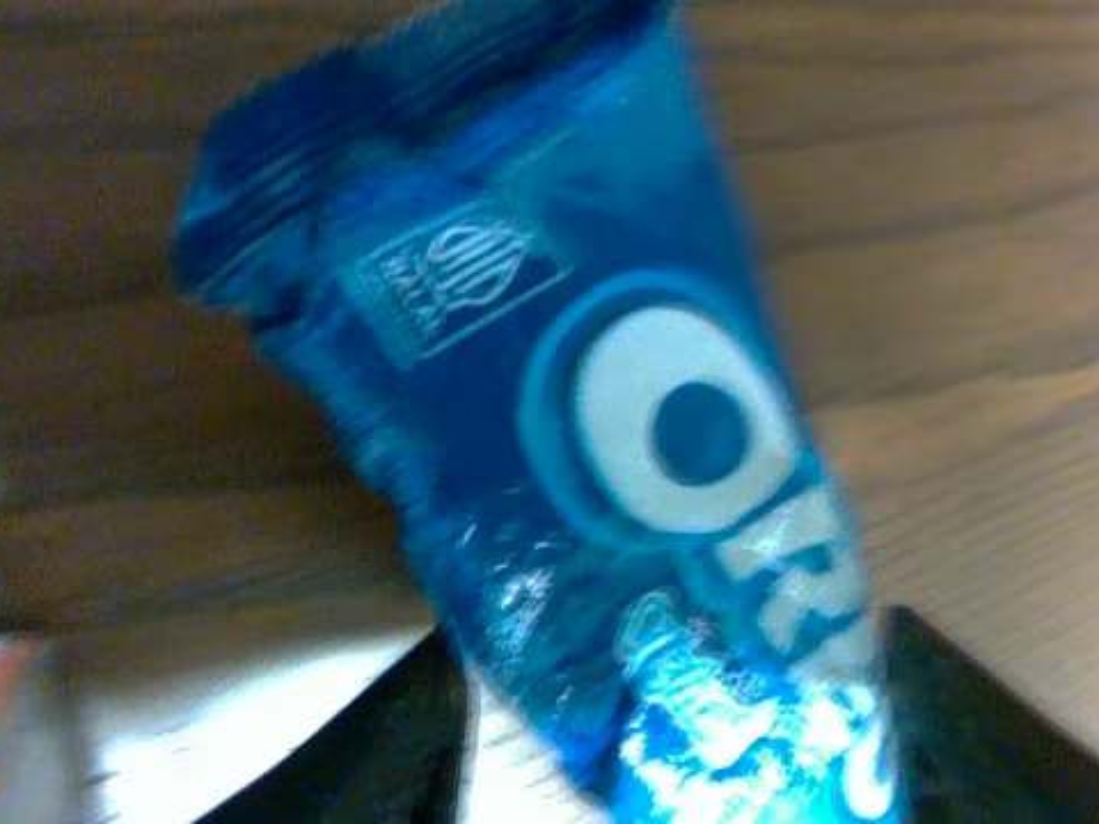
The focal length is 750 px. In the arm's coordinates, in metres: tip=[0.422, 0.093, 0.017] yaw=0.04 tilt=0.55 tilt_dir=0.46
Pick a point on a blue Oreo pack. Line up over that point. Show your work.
Blue Oreo pack: at (461, 230)
Spot straight below the gripper: (658, 681)
Error right in the picture: about -0.024 m
Error up in the picture: about 0.056 m
Picture right, in the arm's axes = (cos(yaw), sin(yaw)) = (cos(0.04), sin(0.04)) = (0.999, 0.040)
Picture up, in the arm's axes = (-sin(yaw), cos(yaw)) = (-0.040, 0.999)
Move = error right * picture right + error up * picture up = -0.024 * (0.999, 0.040) + 0.056 * (-0.040, 0.999) = (-0.026, 0.055) m
Goal = tip + move = (0.422, 0.093) + (-0.026, 0.055) = (0.396, 0.148) m
Length of the move = sqrt((-0.026)^2 + 0.055^2) = 0.061 m
Lined up already (within 0.02 m)? 0.061 >= 0.02, so no
